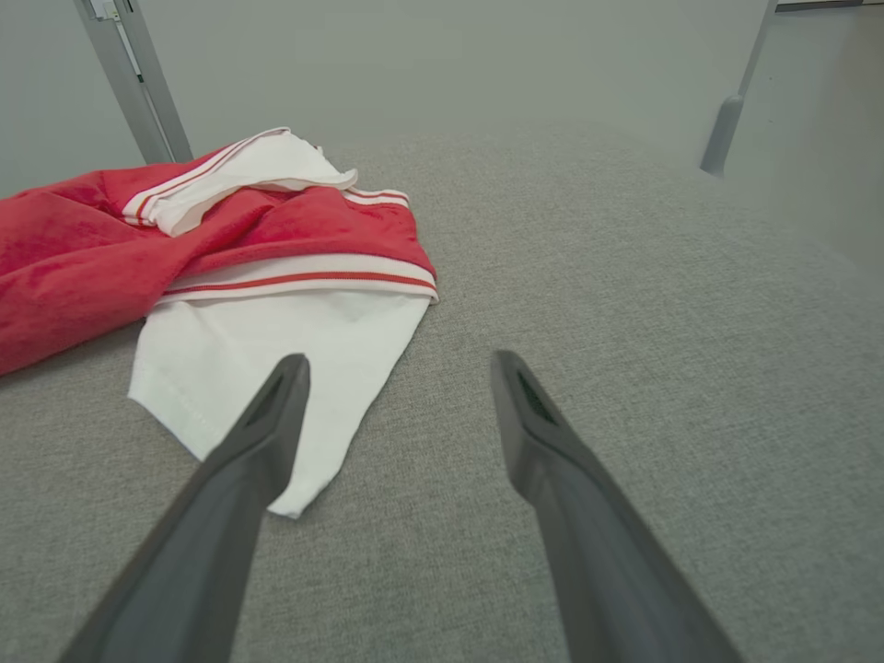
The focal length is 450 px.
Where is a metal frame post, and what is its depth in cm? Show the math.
Location: (134, 83)
Opposite edges: (112, 88), (159, 68)
Size in the image = √((159 - 112)² + (88 - 68)²) = 51 px
True size ≈ 7.5 cm
Distance = focal length · true size / size in the image = 450 · 7.5 / 51 = 66.2 cm
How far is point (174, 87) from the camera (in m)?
0.66
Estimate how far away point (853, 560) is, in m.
0.14
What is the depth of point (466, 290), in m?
0.24
